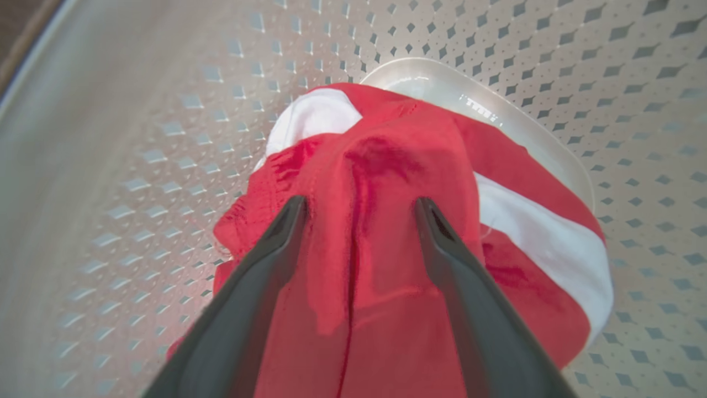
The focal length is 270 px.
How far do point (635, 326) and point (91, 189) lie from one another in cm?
23.4

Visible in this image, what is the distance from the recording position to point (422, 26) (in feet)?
0.479

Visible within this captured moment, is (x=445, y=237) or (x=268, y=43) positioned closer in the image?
(x=445, y=237)

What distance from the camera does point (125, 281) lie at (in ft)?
0.375

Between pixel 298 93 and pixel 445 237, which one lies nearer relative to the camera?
pixel 445 237

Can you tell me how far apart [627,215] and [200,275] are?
24.8 cm

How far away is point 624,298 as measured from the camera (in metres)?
0.133

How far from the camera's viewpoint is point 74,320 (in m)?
0.099

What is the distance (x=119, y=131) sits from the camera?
8.2cm

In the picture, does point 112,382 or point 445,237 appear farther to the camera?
point 112,382

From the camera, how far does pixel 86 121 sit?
0.073 meters

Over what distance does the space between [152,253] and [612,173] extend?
244mm

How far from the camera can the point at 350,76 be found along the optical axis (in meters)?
0.162

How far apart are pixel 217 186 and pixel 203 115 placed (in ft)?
0.136

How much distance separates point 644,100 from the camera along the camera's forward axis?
112 millimetres

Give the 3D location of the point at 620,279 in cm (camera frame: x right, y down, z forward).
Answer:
(14.4, 4.8, 13.9)

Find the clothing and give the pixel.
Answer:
[386,166]

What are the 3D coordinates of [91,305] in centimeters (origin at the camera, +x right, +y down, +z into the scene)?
(-10.5, 4.6, 10.3)
